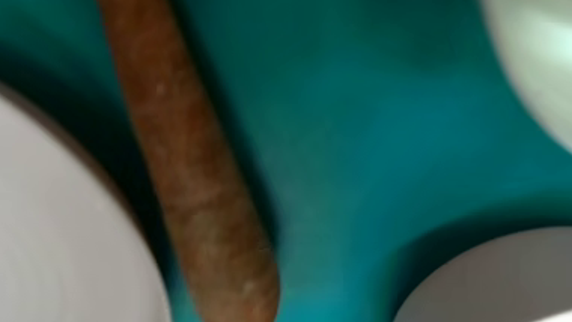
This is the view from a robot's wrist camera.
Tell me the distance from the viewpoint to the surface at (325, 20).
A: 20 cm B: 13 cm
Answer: B
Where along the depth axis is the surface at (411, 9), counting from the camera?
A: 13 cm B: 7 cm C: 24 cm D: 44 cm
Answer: A
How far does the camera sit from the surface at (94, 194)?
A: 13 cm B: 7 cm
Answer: A
